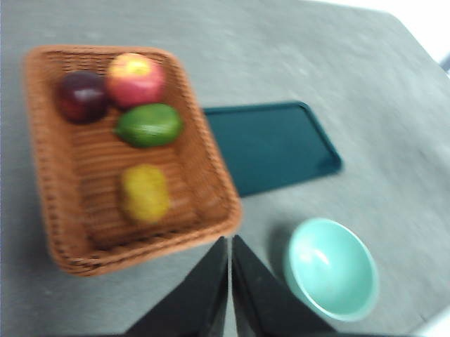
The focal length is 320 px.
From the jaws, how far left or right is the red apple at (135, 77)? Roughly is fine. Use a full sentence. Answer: The left-right offset of the red apple at (135, 77) with respect to the end effector is 5 inches to the left.
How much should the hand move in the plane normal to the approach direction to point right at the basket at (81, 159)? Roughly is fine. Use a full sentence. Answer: Move the gripper 7 inches to the left and 2 inches down.
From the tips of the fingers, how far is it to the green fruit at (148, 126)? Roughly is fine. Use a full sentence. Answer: The distance from the fingertips to the green fruit at (148, 126) is 12 inches.
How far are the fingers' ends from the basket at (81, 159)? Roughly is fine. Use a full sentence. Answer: Right now, the basket at (81, 159) is 13 inches from the gripper tips.
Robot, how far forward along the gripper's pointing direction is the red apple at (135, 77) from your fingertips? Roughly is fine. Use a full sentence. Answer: The forward distance from the fingertips along the gripper's axis to the red apple at (135, 77) is 12 inches.
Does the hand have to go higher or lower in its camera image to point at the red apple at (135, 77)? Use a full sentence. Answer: For the fingers to point right at the red apple at (135, 77), the wrist-cam view says move up.
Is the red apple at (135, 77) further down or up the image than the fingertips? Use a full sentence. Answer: In the image, the red apple at (135, 77) appears further up.
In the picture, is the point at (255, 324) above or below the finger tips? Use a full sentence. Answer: The point at (255, 324) appears below the finger tips in the picture.
